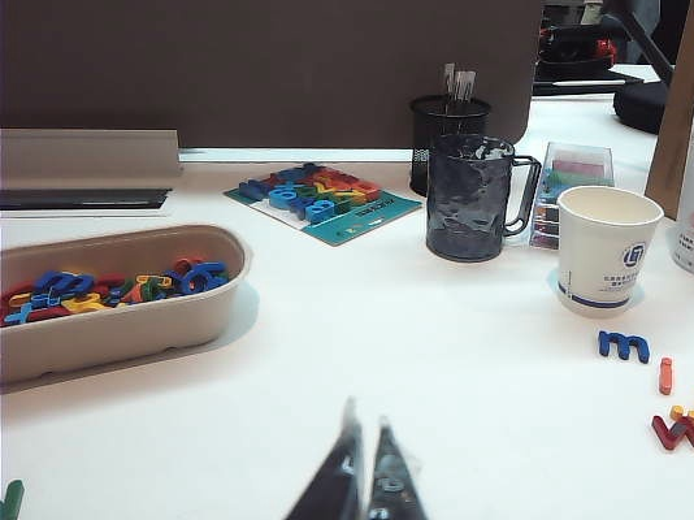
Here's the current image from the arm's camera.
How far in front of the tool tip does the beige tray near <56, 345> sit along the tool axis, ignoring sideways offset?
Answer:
19.1 cm.
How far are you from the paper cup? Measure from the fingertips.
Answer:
35.8 cm.
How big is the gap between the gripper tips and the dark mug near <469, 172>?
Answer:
40.4 cm.
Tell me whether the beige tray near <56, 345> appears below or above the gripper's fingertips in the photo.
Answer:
Above.
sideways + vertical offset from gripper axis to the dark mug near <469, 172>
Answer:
4.0 cm to the right, 15.1 cm down.
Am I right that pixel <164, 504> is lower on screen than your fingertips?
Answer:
Yes.
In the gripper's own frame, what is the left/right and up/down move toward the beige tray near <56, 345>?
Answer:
21.3 cm to the left, 17.3 cm down.
